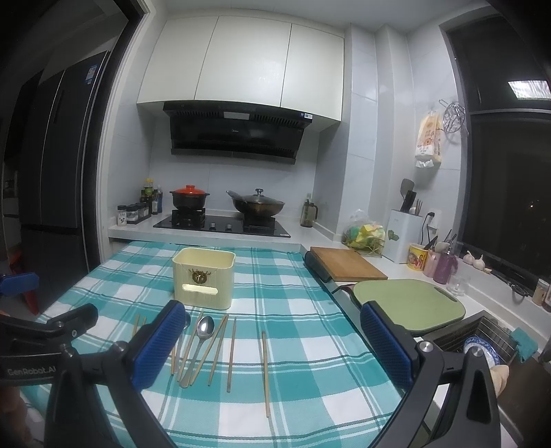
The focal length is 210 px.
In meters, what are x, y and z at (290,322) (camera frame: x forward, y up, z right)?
(0.511, -0.215, 0.047)

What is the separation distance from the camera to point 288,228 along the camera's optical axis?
132.8 cm

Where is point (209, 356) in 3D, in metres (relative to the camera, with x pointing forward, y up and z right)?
(0.361, -0.235, -0.125)

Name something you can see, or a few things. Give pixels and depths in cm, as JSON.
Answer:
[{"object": "lone chopstick", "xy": [265, 372], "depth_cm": 34.2}]

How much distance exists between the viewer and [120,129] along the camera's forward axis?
79.5 centimetres

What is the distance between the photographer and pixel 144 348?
0.068 metres

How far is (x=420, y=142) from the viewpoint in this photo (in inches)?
30.91

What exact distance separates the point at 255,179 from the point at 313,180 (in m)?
0.433

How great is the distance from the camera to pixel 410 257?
0.843m

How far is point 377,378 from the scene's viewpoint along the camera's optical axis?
31.9 cm

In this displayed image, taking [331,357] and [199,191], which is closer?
[331,357]

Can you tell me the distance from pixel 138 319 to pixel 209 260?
0.902 feet

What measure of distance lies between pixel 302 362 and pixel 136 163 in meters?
1.383

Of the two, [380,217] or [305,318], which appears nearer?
[305,318]

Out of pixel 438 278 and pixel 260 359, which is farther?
pixel 438 278

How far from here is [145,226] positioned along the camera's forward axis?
0.979m

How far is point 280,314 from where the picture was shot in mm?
540

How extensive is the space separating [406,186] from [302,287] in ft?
2.566
